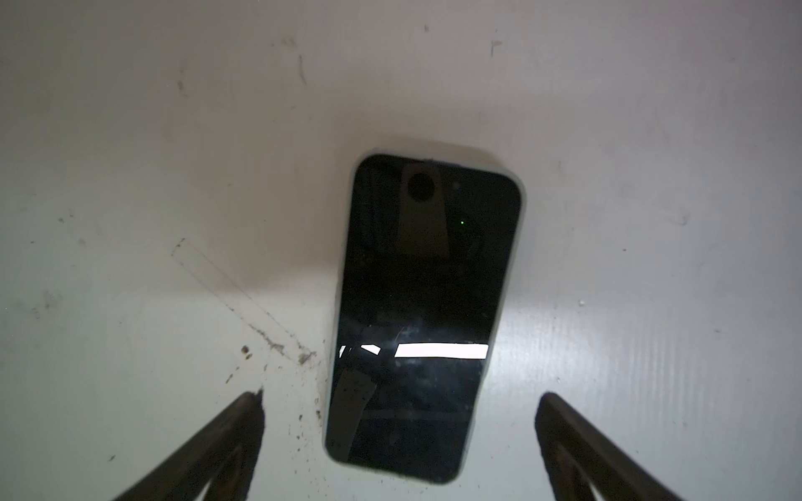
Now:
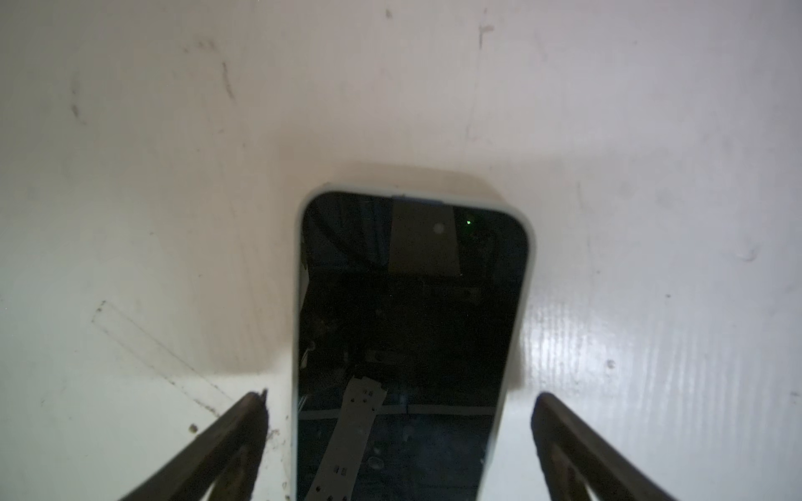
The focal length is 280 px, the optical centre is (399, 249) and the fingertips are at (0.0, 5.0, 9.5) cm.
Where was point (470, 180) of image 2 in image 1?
[481, 153]
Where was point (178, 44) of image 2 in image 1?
[268, 38]
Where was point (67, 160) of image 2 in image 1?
[168, 124]
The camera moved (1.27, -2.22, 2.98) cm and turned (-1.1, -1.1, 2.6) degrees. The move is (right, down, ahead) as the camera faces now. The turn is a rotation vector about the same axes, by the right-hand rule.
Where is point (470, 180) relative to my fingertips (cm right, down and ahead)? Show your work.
Same point in image 1: (481, 153)
Lens distortion: small, but non-square pixels can throw off triangulation
Depth ≈ 9.2 cm
Right of the camera ≈ 2.3 cm
Down from the camera ≈ -2.1 cm
Offset = (right, down, depth) − fingertips = (2.3, -2.1, 9.2) − (0.0, 5.0, 9.5) = (2.3, -7.1, -0.3) cm
If I closed now, would that point be between the fingertips? no
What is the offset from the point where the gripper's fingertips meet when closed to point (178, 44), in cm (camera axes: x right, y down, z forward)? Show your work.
Same point in image 1: (268, 38)
Lens distortion: small
Corrected for the turn = (268, 38) rotated by (1.1, 1.1, -2.6) degrees = (263, 38)
Parallax in x = 263 − 178 = 85 px
Pixels from centre = 263 − 399 = -136 px
Depth = (focal length × move right − pixels from centre × move ahead) / parallax = (280 × 1.27 − (-136) × 2.98) / 85 = (355.6 − (-405.28)) / 85 = 760.88 / 85 = 9.0 cm
Right of the camera ≈ -7.1 cm
Down from the camera ≈ -6.2 cm
Offset = (right, down, depth) − fingertips = (-7.1, -6.2, 9.0) − (0.0, 5.0, 9.5) = (-7.1, -11.2, -0.5) cm
If I closed now, would that point be between the fingertips? no
